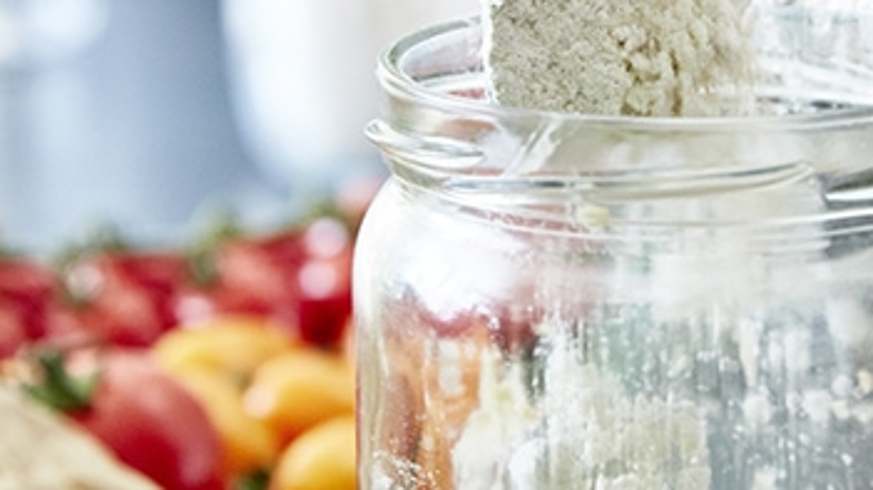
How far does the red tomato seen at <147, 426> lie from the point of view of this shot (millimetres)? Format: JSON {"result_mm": 640}
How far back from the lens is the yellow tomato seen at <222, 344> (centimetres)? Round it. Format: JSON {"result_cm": 71}
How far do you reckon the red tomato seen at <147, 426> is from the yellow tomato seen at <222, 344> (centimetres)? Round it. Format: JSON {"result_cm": 7}
